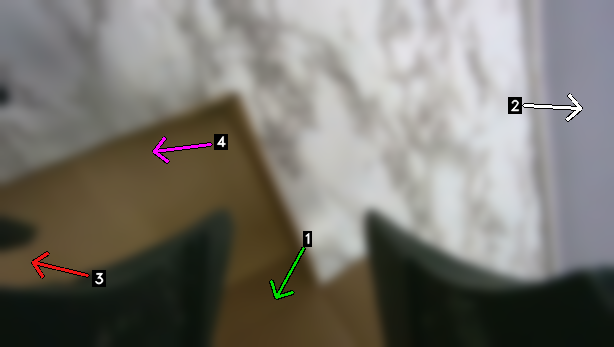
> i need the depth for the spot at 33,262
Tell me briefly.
Somewhere near 25.7 centimetres.
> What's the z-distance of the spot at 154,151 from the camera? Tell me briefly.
26.7 centimetres, roughly.
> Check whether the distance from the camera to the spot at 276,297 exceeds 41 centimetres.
No.
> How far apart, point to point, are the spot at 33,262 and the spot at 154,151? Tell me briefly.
Roughly 13.4 centimetres.
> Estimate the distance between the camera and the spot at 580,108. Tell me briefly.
Approximately 39.9 centimetres.
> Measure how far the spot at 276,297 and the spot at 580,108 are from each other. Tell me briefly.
About 44.2 centimetres, straight-line.
